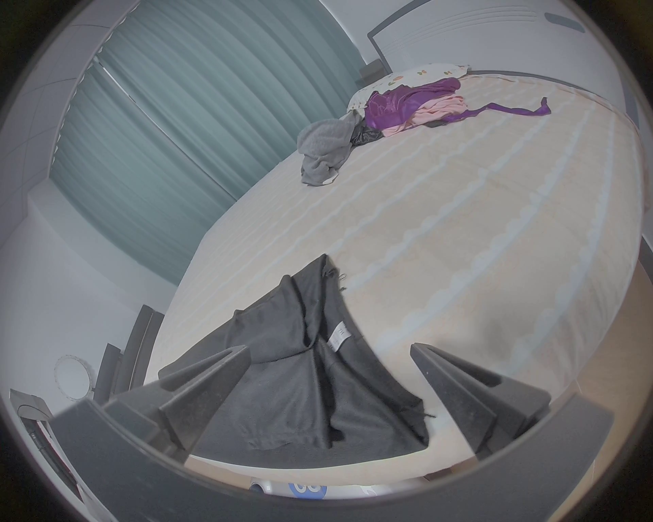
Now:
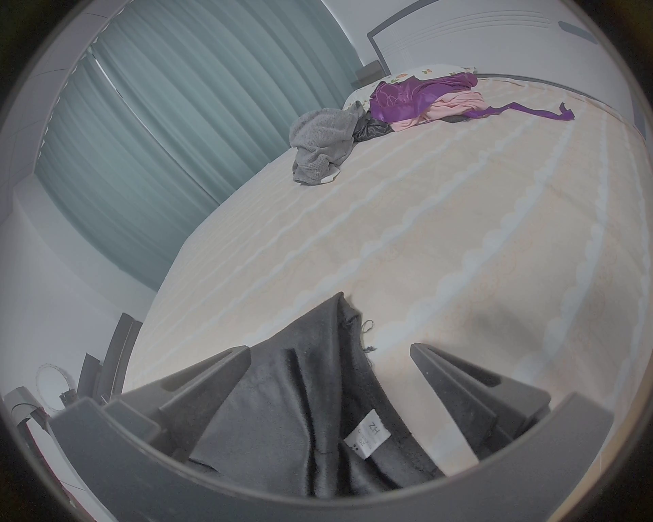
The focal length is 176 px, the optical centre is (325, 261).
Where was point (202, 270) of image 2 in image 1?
[227, 257]
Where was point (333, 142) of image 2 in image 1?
[332, 149]
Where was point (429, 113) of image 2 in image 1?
[413, 119]
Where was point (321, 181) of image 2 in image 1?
[323, 183]
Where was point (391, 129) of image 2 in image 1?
[382, 135]
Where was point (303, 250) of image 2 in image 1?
[308, 236]
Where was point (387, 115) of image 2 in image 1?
[378, 123]
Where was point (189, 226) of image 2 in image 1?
[207, 222]
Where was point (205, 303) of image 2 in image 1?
[233, 280]
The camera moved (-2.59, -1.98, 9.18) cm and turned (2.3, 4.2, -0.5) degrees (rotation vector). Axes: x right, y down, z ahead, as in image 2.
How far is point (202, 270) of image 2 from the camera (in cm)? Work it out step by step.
Same point in image 1: (227, 257)
Lens distortion: too large to triangulate
Estimated depth ≈ 42.5 cm
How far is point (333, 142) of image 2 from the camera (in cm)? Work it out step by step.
Same point in image 1: (332, 149)
Lens distortion: too large to triangulate
Estimated depth ≈ 33.7 cm
